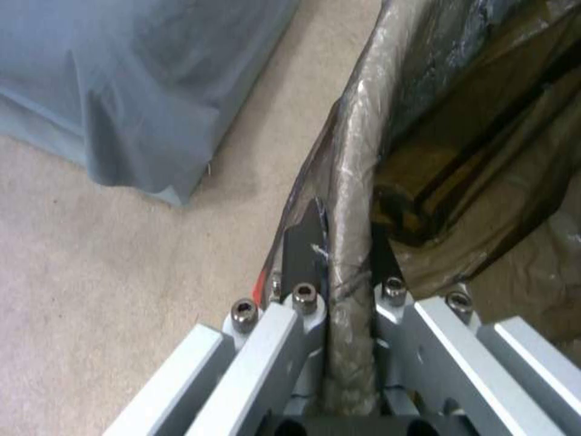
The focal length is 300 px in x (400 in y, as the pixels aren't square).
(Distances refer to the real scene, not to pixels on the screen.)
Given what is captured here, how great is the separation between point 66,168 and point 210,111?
0.449 metres

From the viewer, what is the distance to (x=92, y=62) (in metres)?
0.347

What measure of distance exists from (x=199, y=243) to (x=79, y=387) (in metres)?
0.254

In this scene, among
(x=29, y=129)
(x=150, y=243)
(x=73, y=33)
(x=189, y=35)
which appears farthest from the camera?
(x=29, y=129)

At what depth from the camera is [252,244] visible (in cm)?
55.0

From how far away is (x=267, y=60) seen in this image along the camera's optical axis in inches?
30.78

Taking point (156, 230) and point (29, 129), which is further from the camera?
point (29, 129)

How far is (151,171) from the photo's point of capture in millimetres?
442

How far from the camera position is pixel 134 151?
41.2 centimetres

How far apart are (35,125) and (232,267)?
0.501 meters

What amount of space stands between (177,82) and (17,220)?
1.683 ft

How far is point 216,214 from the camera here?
1.925ft

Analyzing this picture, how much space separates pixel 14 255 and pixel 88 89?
1.462 feet

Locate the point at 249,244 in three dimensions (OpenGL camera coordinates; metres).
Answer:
(-0.077, -0.032, -0.550)

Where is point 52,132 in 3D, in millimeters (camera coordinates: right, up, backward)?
(-503, 141, -616)

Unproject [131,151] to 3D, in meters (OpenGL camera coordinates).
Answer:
(-0.224, 0.075, -0.412)

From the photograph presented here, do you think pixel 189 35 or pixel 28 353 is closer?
pixel 189 35

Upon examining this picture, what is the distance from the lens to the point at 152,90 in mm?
386

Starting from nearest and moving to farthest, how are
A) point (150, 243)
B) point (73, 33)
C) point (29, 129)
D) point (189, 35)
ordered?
point (73, 33) < point (189, 35) < point (150, 243) < point (29, 129)

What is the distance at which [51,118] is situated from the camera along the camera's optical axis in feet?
1.397

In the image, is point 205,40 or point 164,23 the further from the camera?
point 205,40

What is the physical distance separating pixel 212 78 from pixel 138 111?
0.150 m

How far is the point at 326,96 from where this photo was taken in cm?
69.5
